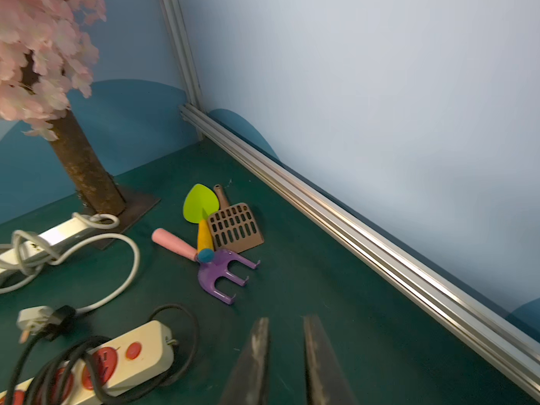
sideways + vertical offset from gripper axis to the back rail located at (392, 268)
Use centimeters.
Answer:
13.4 cm right, 13.7 cm down
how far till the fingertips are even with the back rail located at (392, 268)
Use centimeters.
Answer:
18.4 cm
